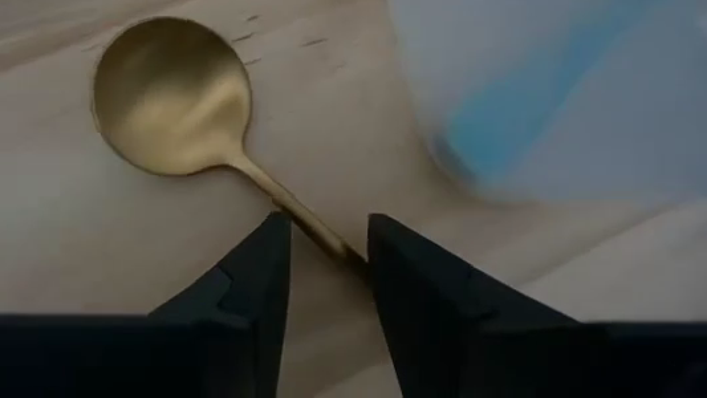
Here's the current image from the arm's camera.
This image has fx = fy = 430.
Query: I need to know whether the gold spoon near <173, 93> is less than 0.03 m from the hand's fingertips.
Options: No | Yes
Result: No
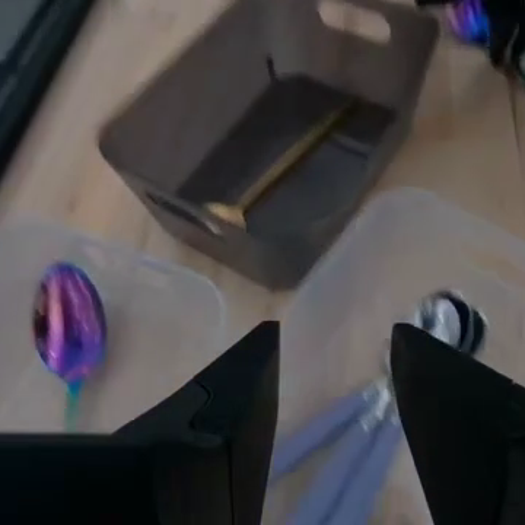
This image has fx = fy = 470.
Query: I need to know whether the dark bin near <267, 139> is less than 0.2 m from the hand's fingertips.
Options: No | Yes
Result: No
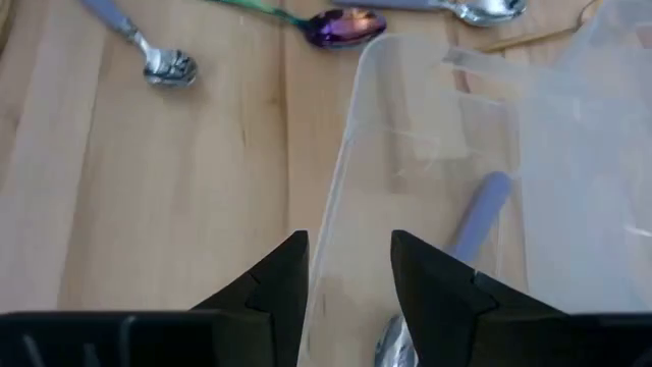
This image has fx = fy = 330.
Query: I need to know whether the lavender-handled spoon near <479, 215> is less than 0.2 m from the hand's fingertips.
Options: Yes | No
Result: Yes
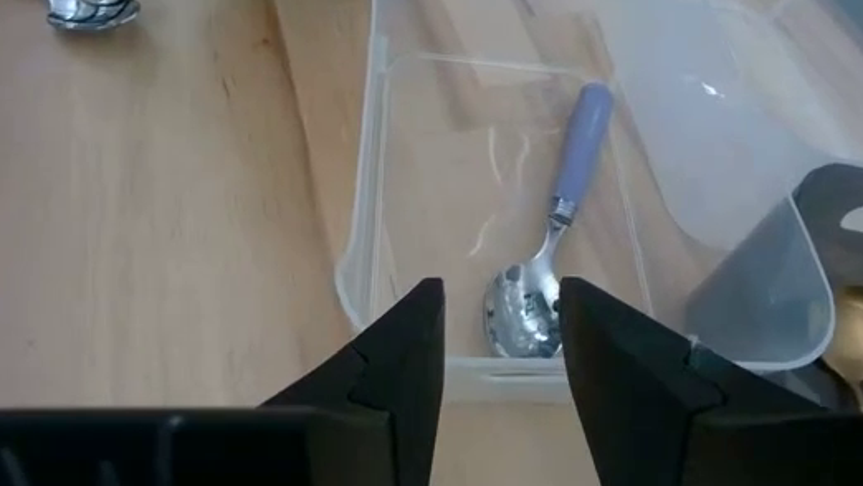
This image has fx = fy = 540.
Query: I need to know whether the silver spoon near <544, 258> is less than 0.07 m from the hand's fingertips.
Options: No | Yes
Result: No
